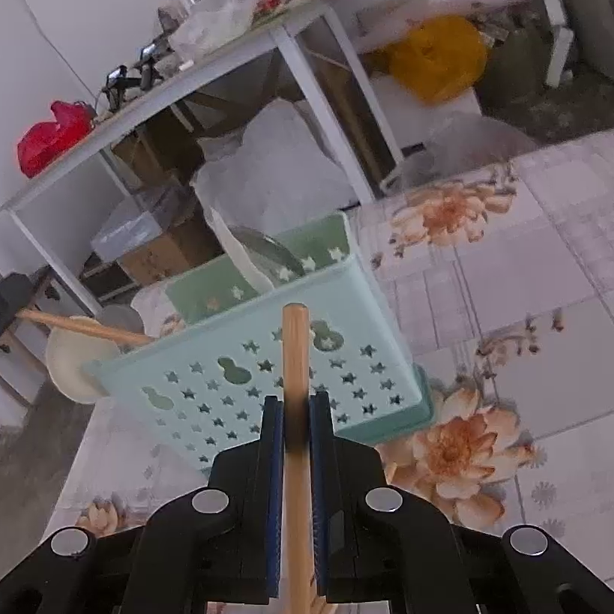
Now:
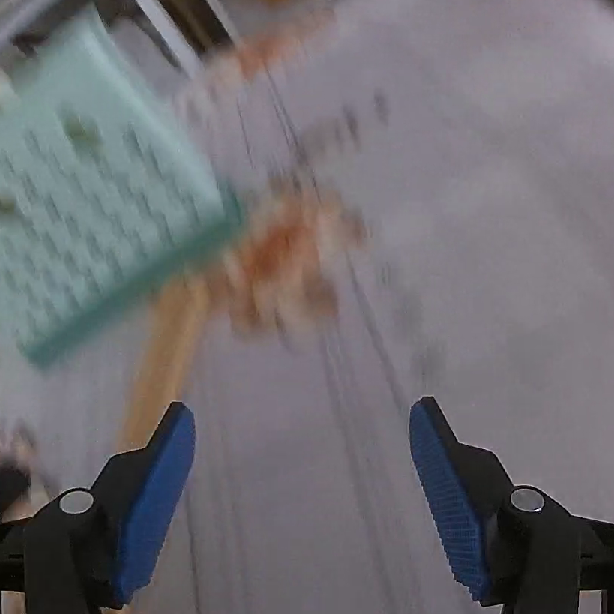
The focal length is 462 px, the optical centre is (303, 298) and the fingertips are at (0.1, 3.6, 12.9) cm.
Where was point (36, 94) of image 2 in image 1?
[293, 294]
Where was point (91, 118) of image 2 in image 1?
[340, 332]
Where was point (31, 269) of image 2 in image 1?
[240, 419]
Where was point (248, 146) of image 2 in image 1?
[436, 328]
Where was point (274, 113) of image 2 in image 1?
[460, 298]
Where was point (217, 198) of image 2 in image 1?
[419, 399]
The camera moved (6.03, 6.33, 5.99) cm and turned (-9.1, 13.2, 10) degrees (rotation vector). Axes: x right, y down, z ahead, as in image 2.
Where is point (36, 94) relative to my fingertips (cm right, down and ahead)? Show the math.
Match in image 1: (293, 294)
Lens distortion: too large to triangulate
Depth ≈ 17.2 cm
Right of the camera ≈ -12.4 cm
Down from the camera ≈ -9.4 cm
From the fingertips = (right, down, depth) − fingertips = (-12.4, -9.4, 17.2) − (0.1, 3.6, 12.9) = (-12.5, -13.0, 4.3) cm
Between the fingers? no
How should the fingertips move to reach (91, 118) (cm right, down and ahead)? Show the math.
Match in image 1: (340, 332)
Lens distortion: too large to triangulate
Depth ≈ 19.2 cm
Right of the camera ≈ -10.2 cm
Down from the camera ≈ -8.6 cm
From the fingertips = (right, down, depth) − fingertips = (-10.2, -8.6, 19.2) − (0.1, 3.6, 12.9) = (-10.3, -12.2, 6.3) cm
Between the fingers? no
